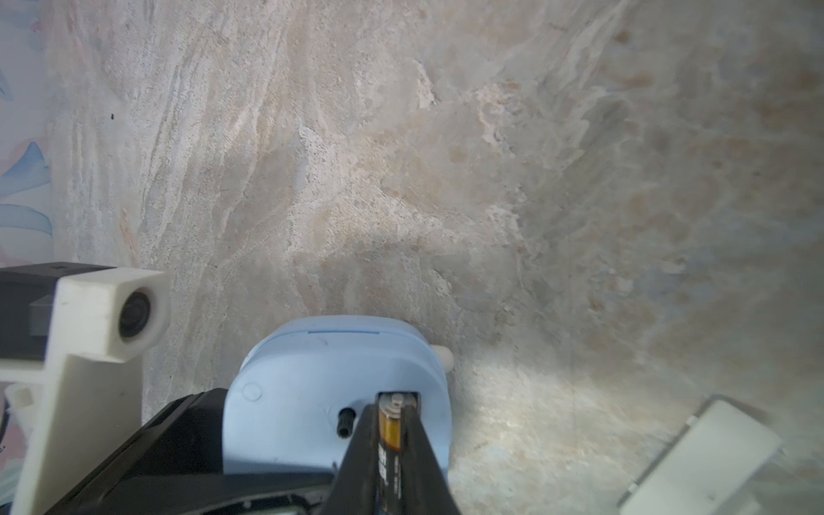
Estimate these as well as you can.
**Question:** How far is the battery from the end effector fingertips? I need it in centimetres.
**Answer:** My estimate: 0.8cm.

